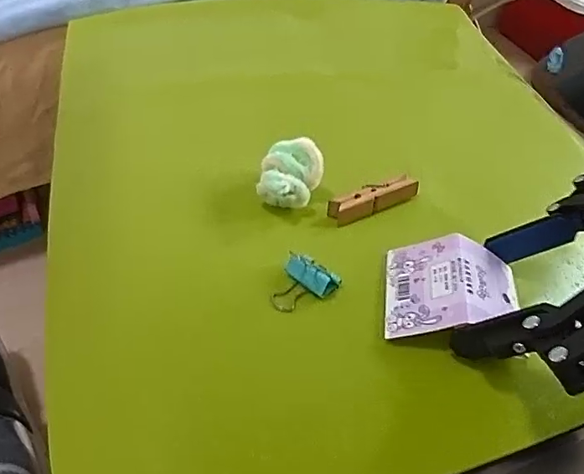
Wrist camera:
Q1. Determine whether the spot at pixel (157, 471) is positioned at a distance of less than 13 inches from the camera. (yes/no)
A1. yes

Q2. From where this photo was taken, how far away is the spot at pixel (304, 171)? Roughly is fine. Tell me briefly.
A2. Maybe 12 inches.

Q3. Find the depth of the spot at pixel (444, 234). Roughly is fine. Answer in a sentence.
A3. It's 12 inches away.

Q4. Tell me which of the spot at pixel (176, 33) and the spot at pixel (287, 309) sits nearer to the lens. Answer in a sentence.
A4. The closer one is the spot at pixel (287, 309).

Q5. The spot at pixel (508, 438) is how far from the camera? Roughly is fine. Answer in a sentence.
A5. I'd say 8 inches.

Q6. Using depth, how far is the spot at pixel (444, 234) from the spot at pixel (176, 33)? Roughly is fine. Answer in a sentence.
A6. It comes to 14 inches.

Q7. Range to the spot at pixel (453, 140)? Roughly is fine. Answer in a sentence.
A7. The depth is 15 inches.

